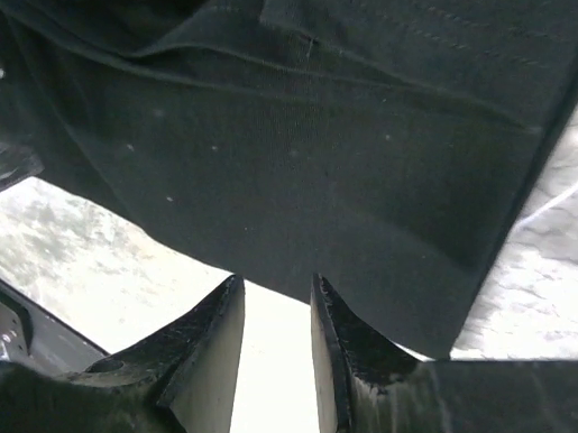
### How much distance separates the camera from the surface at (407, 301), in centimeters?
19.7

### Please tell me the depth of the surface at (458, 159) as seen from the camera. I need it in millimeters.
160

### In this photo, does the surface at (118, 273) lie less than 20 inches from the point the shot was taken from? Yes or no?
yes

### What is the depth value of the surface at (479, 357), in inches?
7.9

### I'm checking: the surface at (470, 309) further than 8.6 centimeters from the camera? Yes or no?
yes

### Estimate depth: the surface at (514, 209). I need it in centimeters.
16.0

